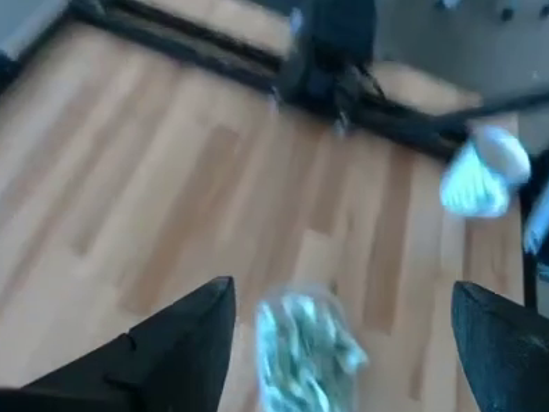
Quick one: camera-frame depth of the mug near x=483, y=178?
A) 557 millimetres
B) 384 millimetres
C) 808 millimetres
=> A
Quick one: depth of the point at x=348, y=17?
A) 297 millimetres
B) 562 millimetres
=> B
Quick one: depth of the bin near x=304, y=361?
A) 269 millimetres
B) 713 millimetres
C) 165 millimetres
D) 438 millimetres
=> D
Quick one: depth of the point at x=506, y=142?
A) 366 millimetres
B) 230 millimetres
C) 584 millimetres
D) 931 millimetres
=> C
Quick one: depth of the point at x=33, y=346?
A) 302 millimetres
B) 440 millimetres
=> B
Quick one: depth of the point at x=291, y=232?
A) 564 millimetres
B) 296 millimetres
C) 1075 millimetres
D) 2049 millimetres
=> A
